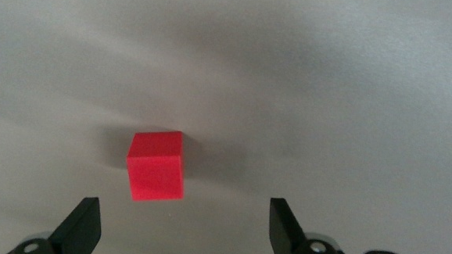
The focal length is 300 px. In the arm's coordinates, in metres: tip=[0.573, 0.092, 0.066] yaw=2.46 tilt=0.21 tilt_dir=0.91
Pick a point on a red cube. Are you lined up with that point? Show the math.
Red cube: at (156, 166)
Going straight down, the gripper lands at: (190, 156)
Error right in the picture ≈ -0.021 m
Error up in the picture ≈ 0.011 m (measured parallel to the ground, though from here the point appears below the landing spot)
Picture right, in the arm's axes = (cos(yaw), sin(yaw)) = (cos(2.46), sin(2.46)) = (-0.777, 0.630)
Picture up, in the arm's axes = (-sin(yaw), cos(yaw)) = (-0.630, -0.777)
Move = error right × picture right + error up × picture up = -0.021 × (-0.777, 0.630) + 0.011 × (-0.630, -0.777) = (0.009, -0.022) m
Goal = tip + move = (0.573, 0.092) + (0.009, -0.022) = (0.582, 0.070) m
Distance to move = √(0.009² + (-0.022)²) = 0.024 m
Lined up (within 0.02 m)? 0.024 ≥ 0.02, so no
